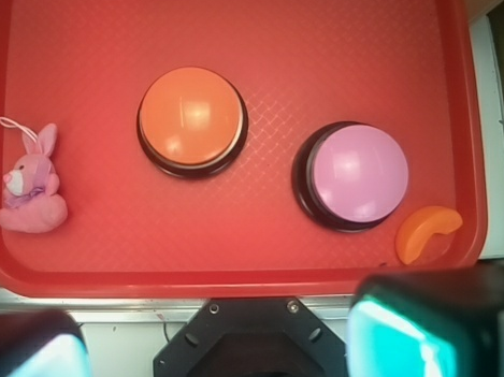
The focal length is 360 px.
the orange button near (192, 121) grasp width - 7.9 cm
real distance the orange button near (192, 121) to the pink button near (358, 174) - 12.4 cm
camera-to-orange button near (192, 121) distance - 25.4 cm
